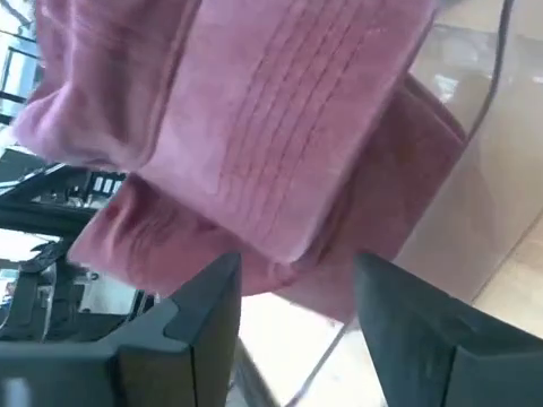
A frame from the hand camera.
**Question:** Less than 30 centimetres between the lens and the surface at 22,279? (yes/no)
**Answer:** no

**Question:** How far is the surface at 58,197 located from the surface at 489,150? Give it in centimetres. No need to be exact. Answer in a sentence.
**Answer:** The straight-line distance between the surface at 58,197 and the surface at 489,150 is 51 centimetres.

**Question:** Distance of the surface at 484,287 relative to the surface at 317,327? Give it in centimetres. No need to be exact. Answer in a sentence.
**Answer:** The surface at 317,327 and the surface at 484,287 sit about 13 centimetres from each other.

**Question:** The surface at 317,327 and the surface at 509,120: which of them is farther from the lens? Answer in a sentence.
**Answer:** Of the surface at 317,327 and the surface at 509,120, the camera is farther from the surface at 317,327.

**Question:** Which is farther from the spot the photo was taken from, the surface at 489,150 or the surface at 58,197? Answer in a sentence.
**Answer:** Of the two, the surface at 489,150 and the surface at 58,197, the farther is the surface at 58,197.

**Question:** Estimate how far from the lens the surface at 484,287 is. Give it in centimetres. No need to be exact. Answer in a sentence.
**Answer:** The depth of the surface at 484,287 is 18 centimetres.

